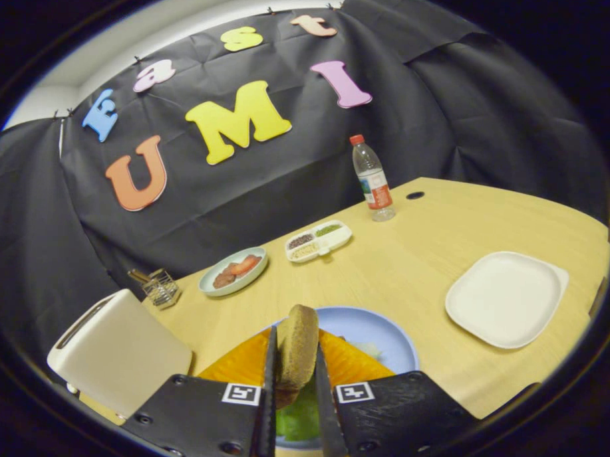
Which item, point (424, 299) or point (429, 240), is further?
point (429, 240)

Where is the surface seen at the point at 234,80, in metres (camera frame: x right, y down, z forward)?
(-0.287, -0.718, 0.645)

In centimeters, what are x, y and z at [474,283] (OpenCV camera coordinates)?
(20.0, 7.1, 18.3)

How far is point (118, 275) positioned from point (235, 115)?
95.5 cm

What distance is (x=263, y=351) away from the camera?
0.100m

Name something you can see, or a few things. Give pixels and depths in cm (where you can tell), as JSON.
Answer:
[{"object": "water bottle", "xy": [371, 180]}, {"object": "white toaster", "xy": [116, 353]}, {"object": "orange-yellow sheet", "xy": [348, 363], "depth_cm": 8.6}, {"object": "wire holder", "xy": [158, 287]}, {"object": "wooden table", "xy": [398, 263], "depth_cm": 32.2}, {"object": "white square tray", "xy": [505, 297]}]

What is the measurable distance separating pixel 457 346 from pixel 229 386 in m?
0.201

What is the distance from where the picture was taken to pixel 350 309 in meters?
0.224

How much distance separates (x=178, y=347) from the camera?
0.712 ft

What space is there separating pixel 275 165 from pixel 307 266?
0.497 m

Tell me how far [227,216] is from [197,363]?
0.629m

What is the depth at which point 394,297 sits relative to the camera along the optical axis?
9.88 inches

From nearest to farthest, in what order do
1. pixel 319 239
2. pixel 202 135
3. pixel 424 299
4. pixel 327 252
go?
pixel 424 299 < pixel 327 252 < pixel 319 239 < pixel 202 135

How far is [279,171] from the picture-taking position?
769mm

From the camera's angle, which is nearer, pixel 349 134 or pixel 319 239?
pixel 319 239

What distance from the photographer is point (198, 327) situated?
33.0 centimetres

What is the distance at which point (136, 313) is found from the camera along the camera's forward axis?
0.185 metres

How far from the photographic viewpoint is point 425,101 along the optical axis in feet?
2.285
